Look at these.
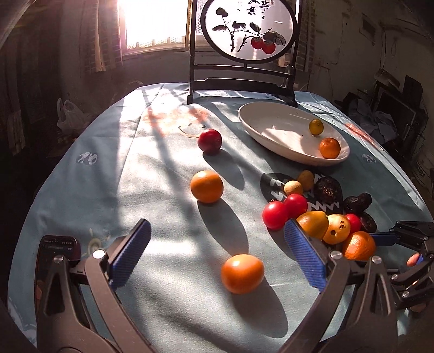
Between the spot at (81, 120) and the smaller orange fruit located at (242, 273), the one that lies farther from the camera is the spot at (81, 120).
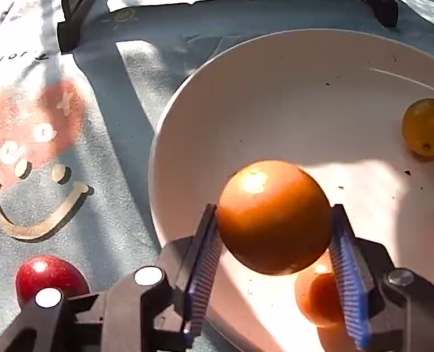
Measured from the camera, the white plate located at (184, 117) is 20 centimeters away.
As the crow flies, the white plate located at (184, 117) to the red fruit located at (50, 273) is 11 centimeters.
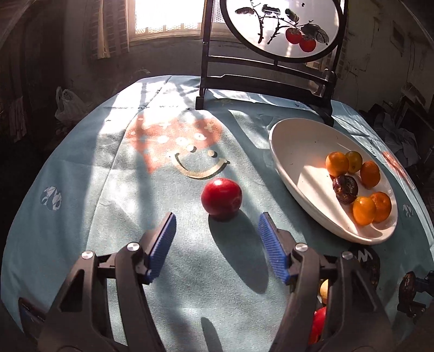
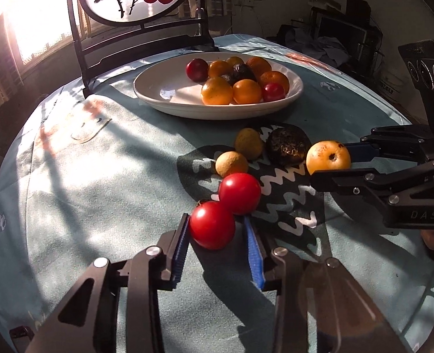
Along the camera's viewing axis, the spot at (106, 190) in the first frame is 20 centimeters out.
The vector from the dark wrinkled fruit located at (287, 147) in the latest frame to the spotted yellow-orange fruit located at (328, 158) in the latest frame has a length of 4 centimeters.
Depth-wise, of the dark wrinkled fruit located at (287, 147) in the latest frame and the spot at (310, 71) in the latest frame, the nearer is the dark wrinkled fruit located at (287, 147) in the latest frame.
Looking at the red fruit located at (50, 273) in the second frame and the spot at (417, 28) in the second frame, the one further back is the spot at (417, 28) in the second frame.
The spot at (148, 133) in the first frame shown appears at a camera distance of 30 centimeters.
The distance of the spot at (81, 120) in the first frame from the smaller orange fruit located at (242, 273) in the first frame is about 121 centimeters.
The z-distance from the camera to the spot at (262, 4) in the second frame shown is 33 centimeters.
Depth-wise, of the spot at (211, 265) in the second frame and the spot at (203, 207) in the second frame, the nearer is the spot at (211, 265) in the second frame.
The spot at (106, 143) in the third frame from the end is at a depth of 22 centimeters.
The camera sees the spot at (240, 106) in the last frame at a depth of 16 centimeters.
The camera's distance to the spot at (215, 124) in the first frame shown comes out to 35 centimeters.
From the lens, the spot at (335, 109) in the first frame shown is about 53 centimeters away.
